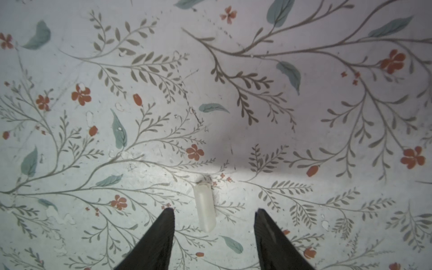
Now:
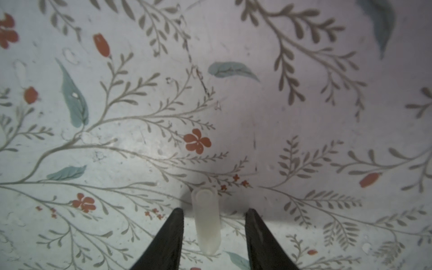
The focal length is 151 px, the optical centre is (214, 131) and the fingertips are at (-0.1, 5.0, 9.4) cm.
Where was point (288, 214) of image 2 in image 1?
[262, 201]
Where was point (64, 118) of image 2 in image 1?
[112, 143]
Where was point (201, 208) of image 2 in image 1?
[200, 200]
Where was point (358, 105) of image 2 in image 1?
[292, 122]
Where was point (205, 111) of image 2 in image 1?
[198, 133]
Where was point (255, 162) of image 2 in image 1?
[233, 163]
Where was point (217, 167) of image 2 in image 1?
[209, 169]
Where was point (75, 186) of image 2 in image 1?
[114, 190]
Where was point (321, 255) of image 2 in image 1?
[293, 235]
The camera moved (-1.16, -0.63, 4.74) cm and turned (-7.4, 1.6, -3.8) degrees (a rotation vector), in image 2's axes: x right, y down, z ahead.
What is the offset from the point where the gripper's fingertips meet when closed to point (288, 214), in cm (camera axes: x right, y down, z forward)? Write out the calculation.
Match in image 1: (262, 201)
Lens distortion: small
Without the rotation = (262, 201) rotated by (7.4, -1.6, 3.8) degrees = (251, 181)
Shift in x = 251 - 288 = -37 px
Pixels from centre = 251 - 214 = 37 px
Depth = (focal length * move right - pixels from centre * move ahead) / shift = (151 * (-1.16) - 37 * 4.74) / (-37) = (-175.16 - 175.38) / (-37) = -350.54 / (-37) = 9.5 cm
Right of the camera: about 4.7 cm
Down from the camera: about 4.9 cm
From the fingertips = (right, down, depth) - fingertips = (4.7, 4.9, 9.5) - (-0.1, 5.0, 9.4) = (4.8, -0.1, 0.1) cm
Is that point where the fingertips would close? maybe
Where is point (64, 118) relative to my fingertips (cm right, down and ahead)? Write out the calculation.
Match in image 1: (112, 143)
Lens distortion: small
Without the rotation = (112, 143) rotated by (7.4, -1.6, 3.8) degrees = (106, 116)
Shift in x = 106 - 64 = 42 px
Pixels from centre = 106 - 214 = -108 px
Depth = (focal length * move right - pixels from centre * move ahead) / shift = (151 * (-1.16) - (-108) * 4.74) / 42 = (-175.16 - (-511.92)) / 42 = 336.76 / 42 = 8.0 cm
Right of the camera = (x - centre x) * depth / focal length = (64 - 214) * 8.0 / 151 = -7.9 cm
Down from the camera = (y - centre y) * depth / focal length = (118 - 131) * 8.0 / 151 = -0.7 cm
From the fingertips = (right, down, depth) - fingertips = (-7.9, -0.7, 8.0) - (-0.1, 5.0, 9.4) = (-7.8, -5.7, -1.4) cm
Is that point where the fingertips would close? no
